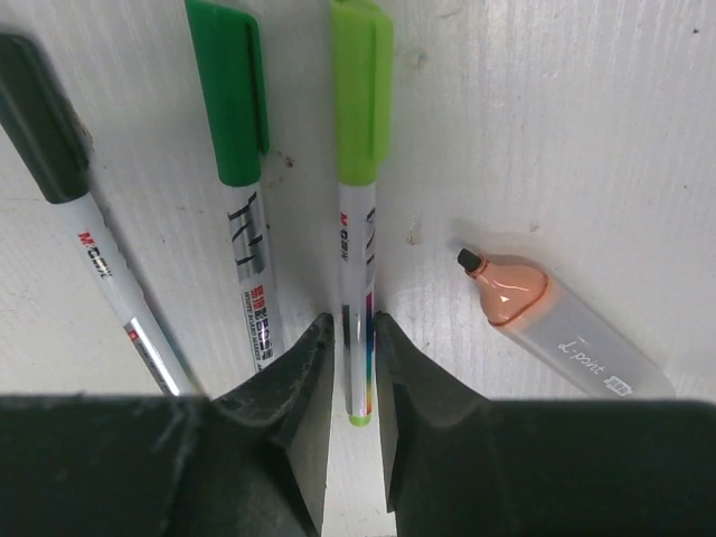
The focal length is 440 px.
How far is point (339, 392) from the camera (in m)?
0.17
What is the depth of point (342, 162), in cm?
11.1
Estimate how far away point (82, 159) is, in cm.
11.4
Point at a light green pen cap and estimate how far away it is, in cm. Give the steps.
Location: (361, 25)
Edge pixels: (334, 93), (391, 91)
Size in the image = √((391 − 334)² + (93 − 91)²) = 57 px
Physical size ≈ 1.3 cm
Distance = focal length × physical size ÷ size in the image = 440 × 1.3 ÷ 57 = 10.0 cm
